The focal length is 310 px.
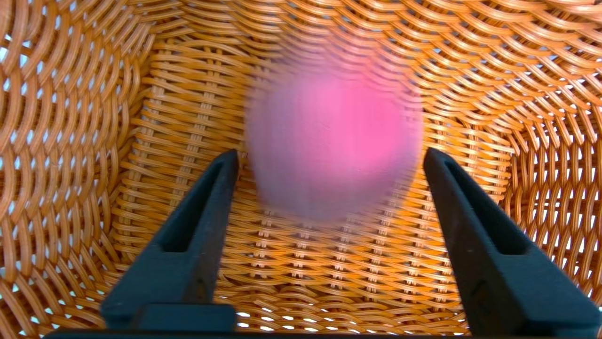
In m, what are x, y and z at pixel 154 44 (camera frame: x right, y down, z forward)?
(-0.076, -0.065, 0.155)

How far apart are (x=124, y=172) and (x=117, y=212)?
0.068ft

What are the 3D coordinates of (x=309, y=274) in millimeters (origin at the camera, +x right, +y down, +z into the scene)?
(4, 59, 176)

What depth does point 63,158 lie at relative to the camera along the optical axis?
12.6cm

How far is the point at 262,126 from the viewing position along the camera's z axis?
164mm

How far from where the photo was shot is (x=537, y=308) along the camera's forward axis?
2.41 inches

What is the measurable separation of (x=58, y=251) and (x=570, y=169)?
0.255 meters

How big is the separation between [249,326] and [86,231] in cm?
9.0

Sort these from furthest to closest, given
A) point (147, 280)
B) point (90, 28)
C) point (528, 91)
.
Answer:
point (528, 91), point (90, 28), point (147, 280)

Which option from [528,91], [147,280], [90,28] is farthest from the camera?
[528,91]

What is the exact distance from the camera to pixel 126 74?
14.7 centimetres

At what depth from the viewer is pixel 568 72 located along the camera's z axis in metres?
0.138

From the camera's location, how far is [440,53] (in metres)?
0.144

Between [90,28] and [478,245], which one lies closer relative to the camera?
[478,245]

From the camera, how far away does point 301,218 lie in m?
0.173

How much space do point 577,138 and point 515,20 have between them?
8.6cm

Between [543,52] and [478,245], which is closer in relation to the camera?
[478,245]

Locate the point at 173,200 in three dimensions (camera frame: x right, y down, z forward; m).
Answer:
(-0.069, 0.015, 0.162)

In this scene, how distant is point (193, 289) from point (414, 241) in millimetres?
150

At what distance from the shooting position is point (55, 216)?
127mm

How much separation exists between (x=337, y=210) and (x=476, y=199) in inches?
3.47

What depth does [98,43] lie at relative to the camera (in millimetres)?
129

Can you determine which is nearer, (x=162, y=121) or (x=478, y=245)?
(x=478, y=245)
